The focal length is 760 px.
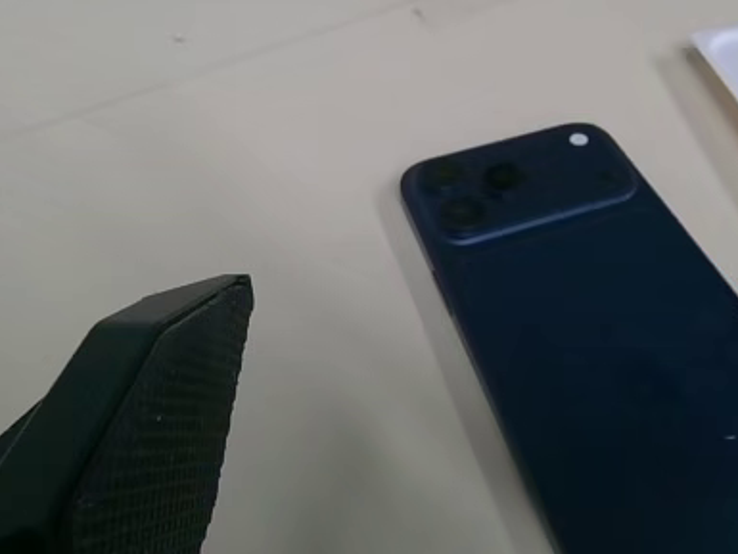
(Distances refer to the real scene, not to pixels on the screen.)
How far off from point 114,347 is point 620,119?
0.721ft

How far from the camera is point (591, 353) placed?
0.617ft

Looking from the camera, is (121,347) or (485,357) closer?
(121,347)

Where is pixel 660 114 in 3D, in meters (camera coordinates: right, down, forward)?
(0.102, -0.057, 0.254)

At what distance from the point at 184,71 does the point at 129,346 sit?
0.247 meters

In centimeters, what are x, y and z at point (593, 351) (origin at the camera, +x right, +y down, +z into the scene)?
(5.7, 1.9, 18.8)

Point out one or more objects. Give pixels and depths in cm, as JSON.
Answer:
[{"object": "phone", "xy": [604, 361], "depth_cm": 18.6}]

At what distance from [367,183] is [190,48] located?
11.5cm

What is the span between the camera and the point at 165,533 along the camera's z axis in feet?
0.249

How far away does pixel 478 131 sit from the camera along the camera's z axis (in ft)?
0.841

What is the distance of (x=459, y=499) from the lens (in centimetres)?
17.4

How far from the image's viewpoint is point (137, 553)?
6.9cm

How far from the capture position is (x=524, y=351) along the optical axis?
191 mm

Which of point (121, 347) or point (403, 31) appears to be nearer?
point (121, 347)

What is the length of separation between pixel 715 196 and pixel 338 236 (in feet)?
0.390

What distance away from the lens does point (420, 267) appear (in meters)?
0.222

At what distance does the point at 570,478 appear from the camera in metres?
0.167
